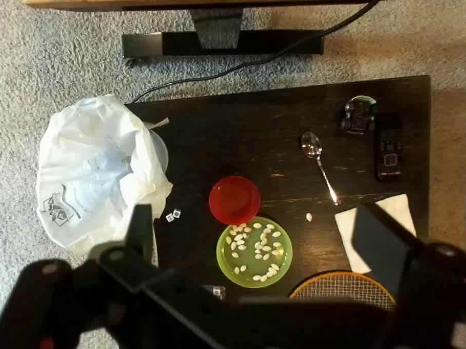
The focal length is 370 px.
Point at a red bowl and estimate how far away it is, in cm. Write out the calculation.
Position in the image: (234, 200)
Opposite edges: (208, 200), (260, 200)
Size in pixels = 260 − 208 = 52 px
Physical size ≈ 12.6 cm
Depth = focal length × physical size ÷ size in pixels = 370 × 12.6 ÷ 52 = 89.7 cm
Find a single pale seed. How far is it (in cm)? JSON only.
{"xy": [308, 216], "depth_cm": 91.5}
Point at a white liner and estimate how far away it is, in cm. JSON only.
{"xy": [98, 169], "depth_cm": 68.0}
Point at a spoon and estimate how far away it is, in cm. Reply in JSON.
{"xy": [320, 163], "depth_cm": 89.1}
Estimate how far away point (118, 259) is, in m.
0.115
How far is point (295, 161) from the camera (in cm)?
89.9
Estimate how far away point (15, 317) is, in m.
0.091
